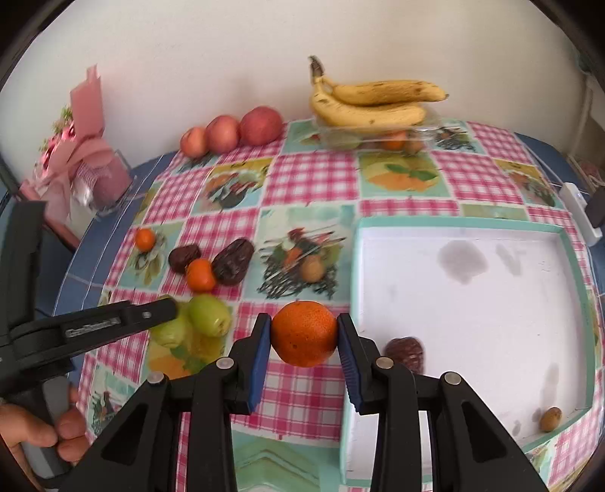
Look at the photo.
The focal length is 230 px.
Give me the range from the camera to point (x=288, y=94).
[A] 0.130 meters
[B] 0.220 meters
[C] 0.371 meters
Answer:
C
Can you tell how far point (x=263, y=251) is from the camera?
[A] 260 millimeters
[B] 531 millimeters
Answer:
A
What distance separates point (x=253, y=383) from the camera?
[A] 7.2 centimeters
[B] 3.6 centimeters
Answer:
A
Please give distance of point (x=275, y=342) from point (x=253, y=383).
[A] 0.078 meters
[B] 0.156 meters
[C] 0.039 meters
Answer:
C
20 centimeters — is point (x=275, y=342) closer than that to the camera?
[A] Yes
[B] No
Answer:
A
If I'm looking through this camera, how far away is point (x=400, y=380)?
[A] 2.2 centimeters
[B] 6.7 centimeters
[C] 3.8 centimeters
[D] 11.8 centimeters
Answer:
B
